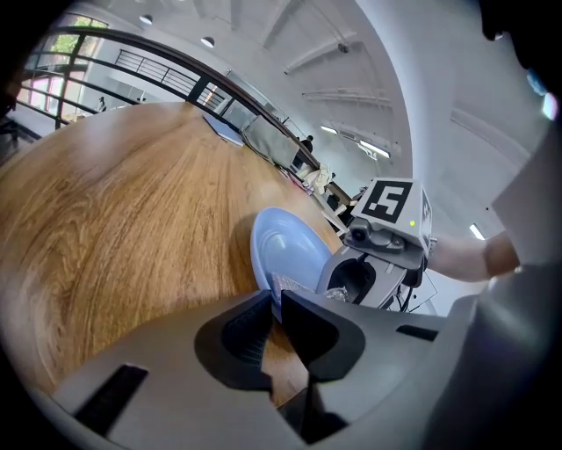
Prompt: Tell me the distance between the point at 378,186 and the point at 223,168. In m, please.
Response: approx. 0.294 meters

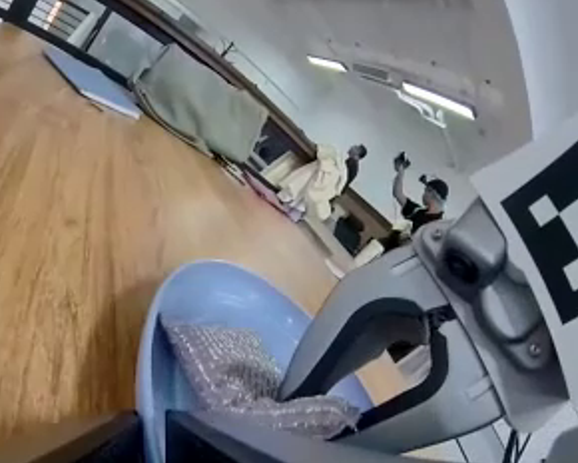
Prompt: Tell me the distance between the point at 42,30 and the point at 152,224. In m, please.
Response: approx. 0.848 meters

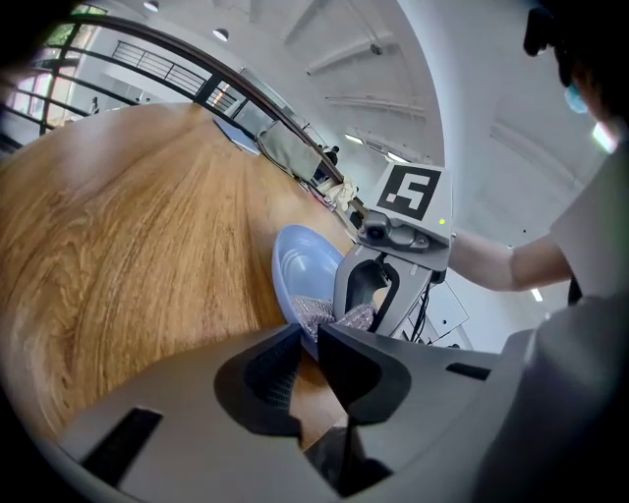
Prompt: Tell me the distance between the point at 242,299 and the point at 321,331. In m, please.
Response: approx. 0.072 meters

